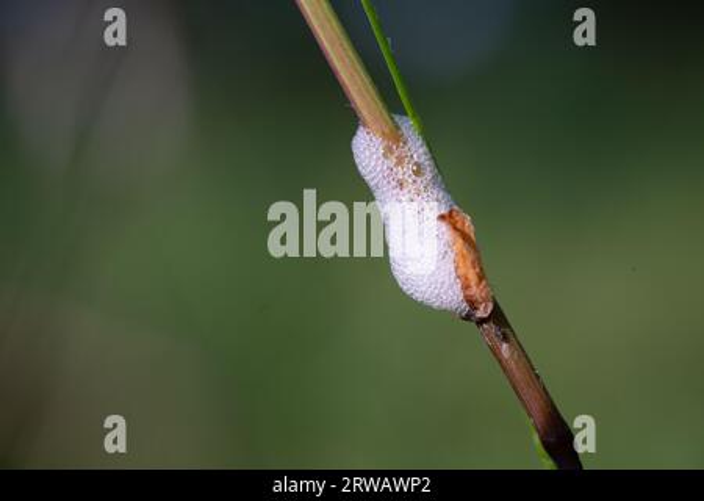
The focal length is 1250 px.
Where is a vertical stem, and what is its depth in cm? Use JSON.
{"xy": [529, 390], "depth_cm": 8.7}
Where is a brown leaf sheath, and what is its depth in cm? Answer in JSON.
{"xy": [468, 263], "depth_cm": 9.6}
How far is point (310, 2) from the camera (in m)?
0.080
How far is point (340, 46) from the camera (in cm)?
8.1
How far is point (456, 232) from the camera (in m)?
0.098
